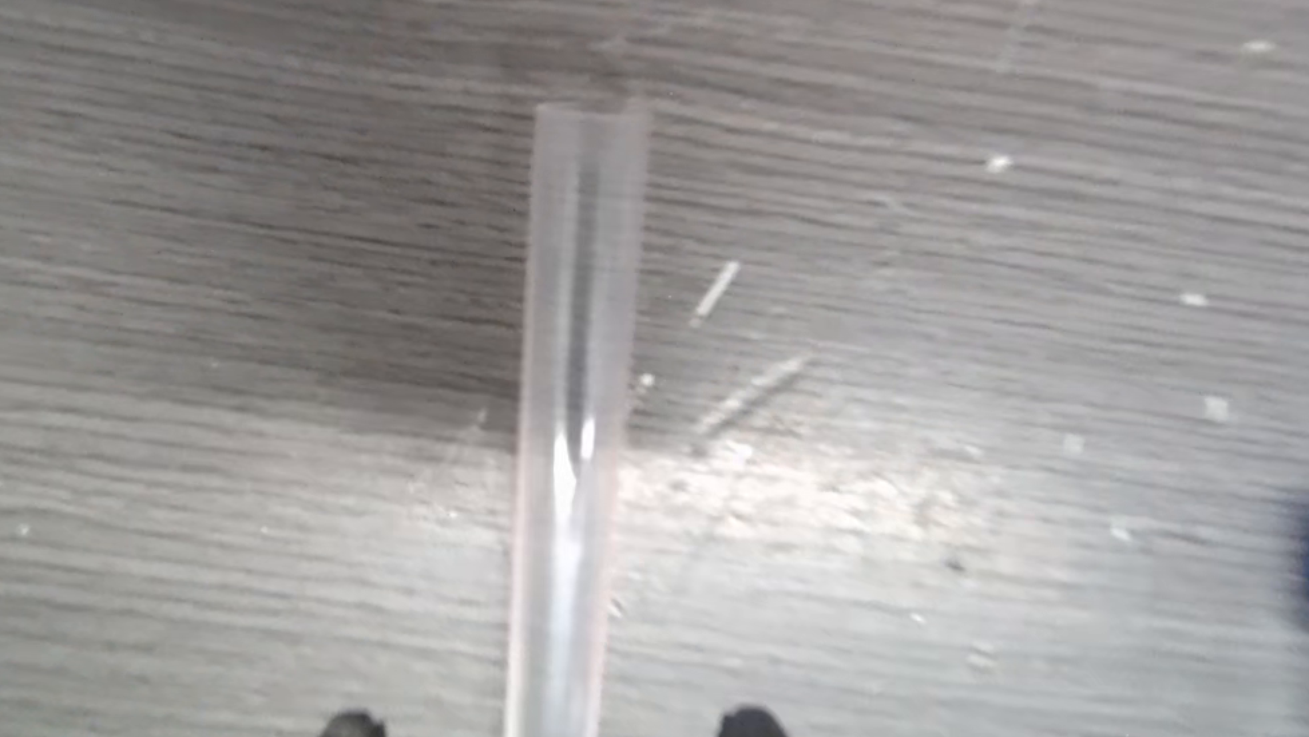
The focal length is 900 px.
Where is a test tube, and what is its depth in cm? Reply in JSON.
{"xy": [586, 169], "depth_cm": 12.7}
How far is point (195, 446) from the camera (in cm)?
13.7
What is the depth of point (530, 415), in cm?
13.6
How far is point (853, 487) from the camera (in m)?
0.138
